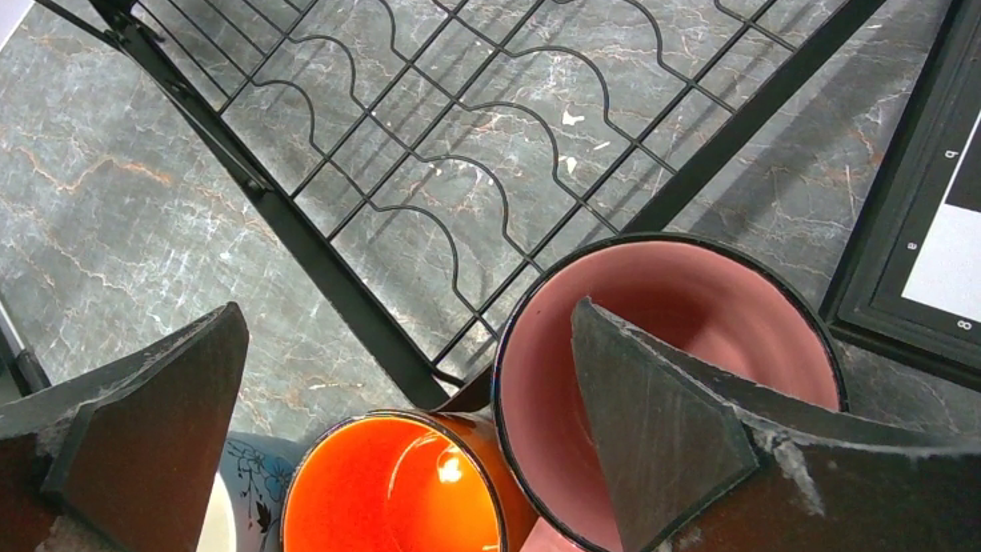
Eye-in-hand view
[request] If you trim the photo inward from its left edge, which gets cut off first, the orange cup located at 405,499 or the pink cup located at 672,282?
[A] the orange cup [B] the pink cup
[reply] A
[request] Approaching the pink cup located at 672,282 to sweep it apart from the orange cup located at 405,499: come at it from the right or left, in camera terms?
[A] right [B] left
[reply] B
